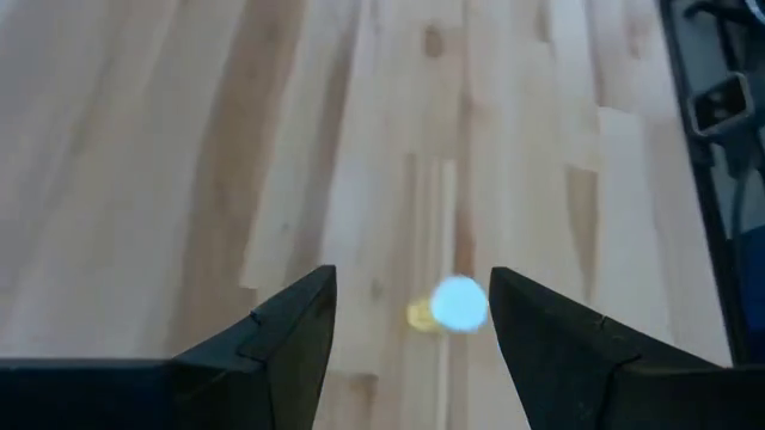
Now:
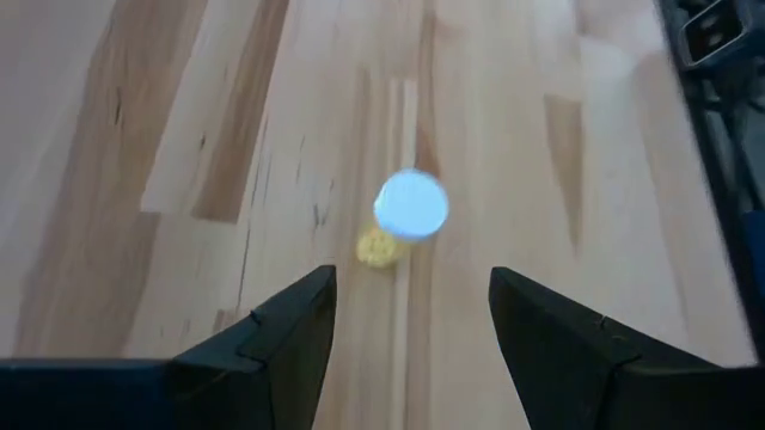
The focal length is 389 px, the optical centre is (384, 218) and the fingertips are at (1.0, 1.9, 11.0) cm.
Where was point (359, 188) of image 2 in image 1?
[408, 265]
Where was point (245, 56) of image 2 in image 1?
[314, 151]
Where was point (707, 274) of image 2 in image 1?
[703, 328]
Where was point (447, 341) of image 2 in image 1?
[480, 392]
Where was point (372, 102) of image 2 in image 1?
[418, 187]
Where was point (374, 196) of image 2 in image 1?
[421, 272]
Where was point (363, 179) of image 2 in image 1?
[412, 258]
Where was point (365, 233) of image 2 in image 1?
[414, 303]
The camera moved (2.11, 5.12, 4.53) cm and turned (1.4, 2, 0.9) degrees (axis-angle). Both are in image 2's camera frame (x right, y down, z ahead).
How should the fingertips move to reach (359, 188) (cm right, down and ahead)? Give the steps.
Same point in image 1: (408, 265)
Lens distortion: small
Corrected for the turn = (408, 265) rotated by (-1.4, -2, -0.9) degrees = (395, 274)
Parallax in y = 274 - 188 = 86 px
Pixels from centre = 274 - 218 = 56 px
Depth = (focal length * move down - pixels from centre * move ahead) / parallax = (389 * 5.12 - 56 * 4.53) / 86 = (1991.68 - 253.68) / 86 = 1738 / 86 = 20.2 cm
Right of the camera = (x - centre x) * depth / focal length = (359 - 384) * 20.2 / 389 = -1.3 cm
Down from the camera = (y - centre y) * depth / focal length = (188 - 218) * 20.2 / 389 = -1.6 cm
From the fingertips = (right, down, depth) - fingertips = (-1.3, -1.6, 20.2) - (1.0, 1.9, 11.0) = (-2.3, -3.5, 9.2) cm
Would closing now pinch that exact spot? no
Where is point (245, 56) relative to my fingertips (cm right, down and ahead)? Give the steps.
Same point in image 1: (314, 151)
Lens distortion: small
Corrected for the turn = (314, 151) rotated by (-1.4, -2, -0.9) degrees = (299, 162)
Parallax in y = 162 - 56 = 106 px
Pixels from centre = 162 - 218 = -56 px
Depth = (focal length * move down - pixels from centre * move ahead) / parallax = (389 * 5.12 - (-56) * 4.53) / 106 = (1991.68 - (-253.68)) / 106 = 2245.36 / 106 = 21.2 cm
Right of the camera = (x - centre x) * depth / focal length = (245 - 384) * 21.2 / 389 = -7.6 cm
Down from the camera = (y - centre y) * depth / focal length = (56 - 218) * 21.2 / 389 = -8.8 cm
From the fingertips = (right, down, depth) - fingertips = (-7.6, -8.8, 21.2) - (1.0, 1.9, 11.0) = (-8.6, -10.7, 10.2) cm
Would closing now pinch that exact spot? no
